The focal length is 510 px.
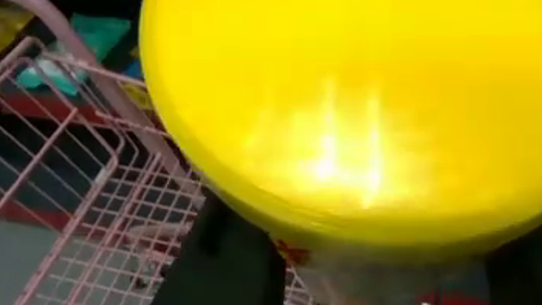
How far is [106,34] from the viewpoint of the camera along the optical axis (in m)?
1.051

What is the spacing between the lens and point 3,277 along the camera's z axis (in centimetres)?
136.1

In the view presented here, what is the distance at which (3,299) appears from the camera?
1.329 m

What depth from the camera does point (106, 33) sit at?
1053 mm

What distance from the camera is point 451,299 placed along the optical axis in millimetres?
1025
